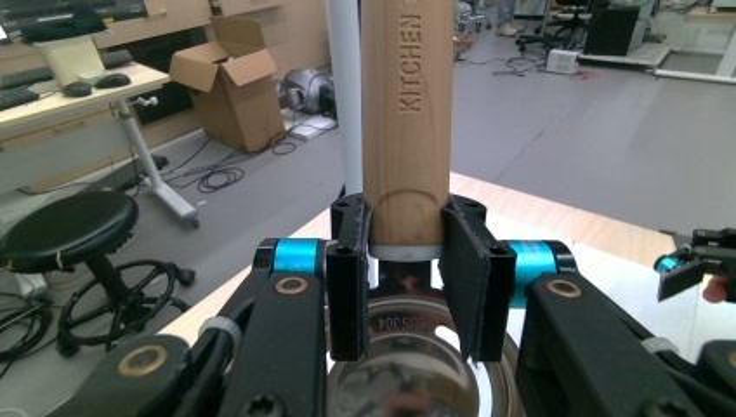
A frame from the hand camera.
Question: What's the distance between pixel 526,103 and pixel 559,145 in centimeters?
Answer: 61 cm

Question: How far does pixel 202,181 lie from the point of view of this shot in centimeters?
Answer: 201 cm

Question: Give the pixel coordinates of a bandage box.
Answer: not in view

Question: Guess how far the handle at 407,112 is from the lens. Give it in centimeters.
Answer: 10 cm

